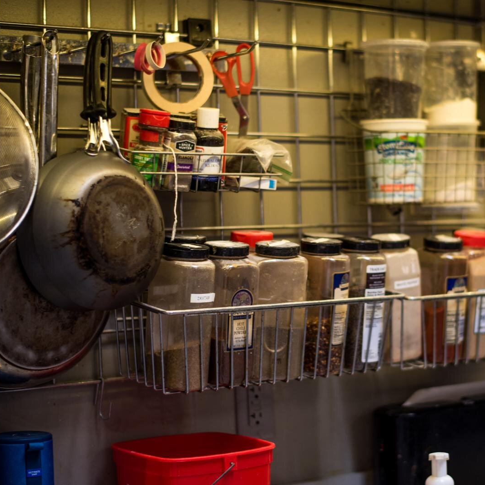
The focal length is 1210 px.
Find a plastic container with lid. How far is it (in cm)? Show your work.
Pixel: (177, 337)
Endpoints: (176, 390), (186, 242)
Span in pixels = sqrt((186 - 176)^2 + (390 - 242)^2) = 148 px
Physical span: about 20.9 cm
Distance = focal length * physical span / span in pixels = 1210 * 20.9 / 148 = 170.9 cm
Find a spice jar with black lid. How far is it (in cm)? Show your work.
Pixel: (234, 322)
Endpoints: (232, 385), (233, 241)
Span in pixels = sqrt((233 - 232)^2 + (385 - 241)^2) = 144 px
Physical span: about 20.7 cm
Distance = focal length * physical span / span in pixels = 1210 * 20.7 / 144 = 173.9 cm
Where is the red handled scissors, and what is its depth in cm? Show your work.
Pixel: (232, 83)
Endpoints: (231, 54), (245, 134)
Span in pixels = sqrt((245 - 231)^2 + (134 - 54)^2) = 81 px
Physical span: about 12.6 cm
Distance = focal length * physical span / span in pixels = 1210 * 12.6 / 81 = 188.2 cm
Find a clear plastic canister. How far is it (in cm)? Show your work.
Pixel: (451, 83)
Endpoints: (447, 127), (455, 40)
Span in pixels = sqrt((455 - 447)^2 + (127 - 40)^2) = 87 px
Physical span: about 14.6 cm
Distance = focal length * physical span / span in pixels = 1210 * 14.6 / 87 = 203.1 cm
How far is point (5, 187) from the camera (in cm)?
164.1
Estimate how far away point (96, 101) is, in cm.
168.9
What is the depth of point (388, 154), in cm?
194.1
